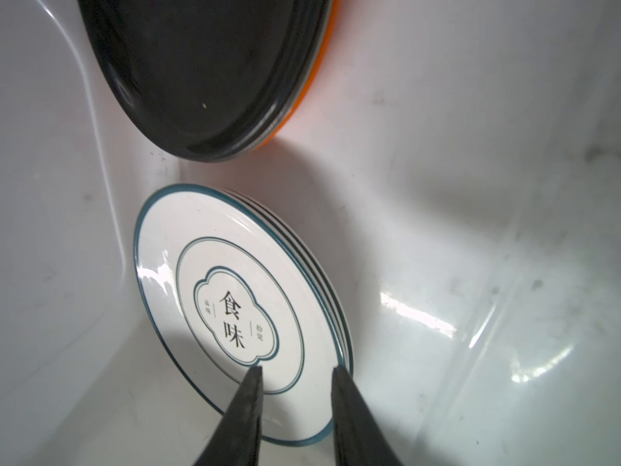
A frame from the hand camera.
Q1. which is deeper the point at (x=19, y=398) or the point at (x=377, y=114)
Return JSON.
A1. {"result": "point at (x=19, y=398)"}

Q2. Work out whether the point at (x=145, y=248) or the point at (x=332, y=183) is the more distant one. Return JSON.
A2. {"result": "point at (x=145, y=248)"}

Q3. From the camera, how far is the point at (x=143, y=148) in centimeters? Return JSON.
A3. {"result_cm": 18.7}

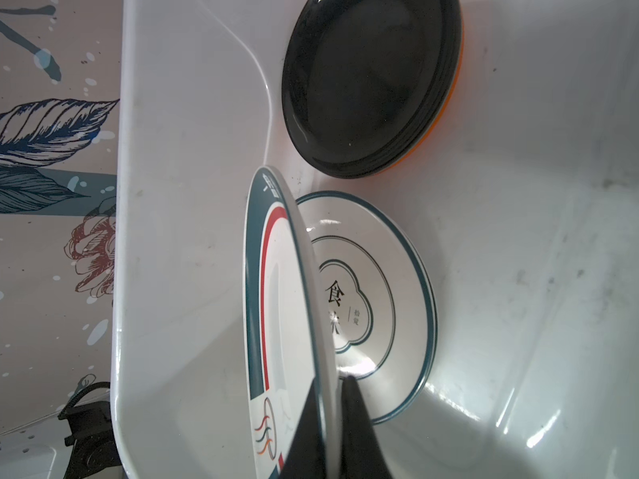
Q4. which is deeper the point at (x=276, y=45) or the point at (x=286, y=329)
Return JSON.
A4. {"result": "point at (x=276, y=45)"}

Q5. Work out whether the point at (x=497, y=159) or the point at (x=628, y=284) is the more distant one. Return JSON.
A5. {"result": "point at (x=497, y=159)"}

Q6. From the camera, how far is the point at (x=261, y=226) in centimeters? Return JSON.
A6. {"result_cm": 16.7}

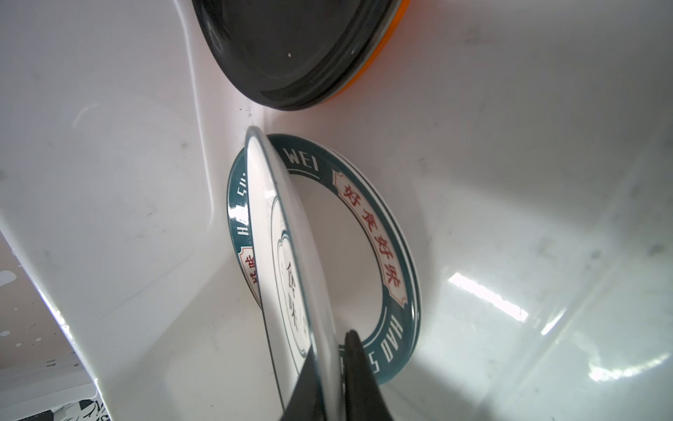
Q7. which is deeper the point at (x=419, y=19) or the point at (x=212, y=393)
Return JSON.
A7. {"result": "point at (x=212, y=393)"}

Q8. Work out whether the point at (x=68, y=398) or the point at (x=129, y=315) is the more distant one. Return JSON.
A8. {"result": "point at (x=68, y=398)"}

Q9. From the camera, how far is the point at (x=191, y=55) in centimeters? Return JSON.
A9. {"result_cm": 16.9}

